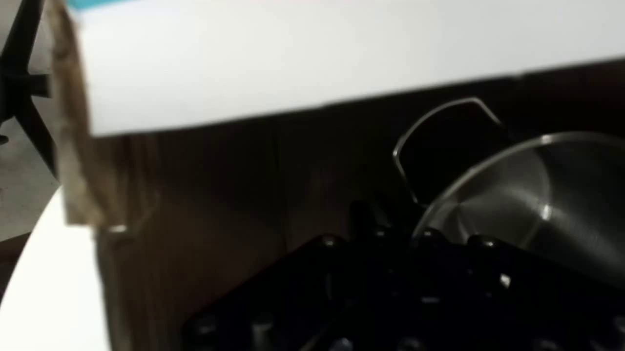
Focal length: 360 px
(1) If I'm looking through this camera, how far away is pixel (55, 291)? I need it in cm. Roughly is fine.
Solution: 26 cm
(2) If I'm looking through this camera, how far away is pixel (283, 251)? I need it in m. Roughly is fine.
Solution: 0.23 m
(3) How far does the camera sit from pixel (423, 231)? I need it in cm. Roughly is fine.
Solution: 13 cm
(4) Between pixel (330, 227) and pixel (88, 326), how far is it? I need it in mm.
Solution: 189 mm
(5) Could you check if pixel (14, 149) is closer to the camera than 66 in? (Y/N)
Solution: Y
